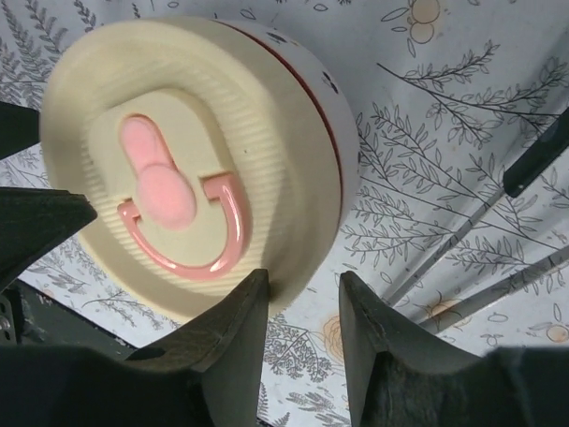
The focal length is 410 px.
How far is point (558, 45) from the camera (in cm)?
13.8
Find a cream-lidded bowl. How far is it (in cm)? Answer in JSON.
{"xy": [198, 131], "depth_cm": 12.6}
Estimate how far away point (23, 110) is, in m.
0.168
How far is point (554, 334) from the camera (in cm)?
18.2
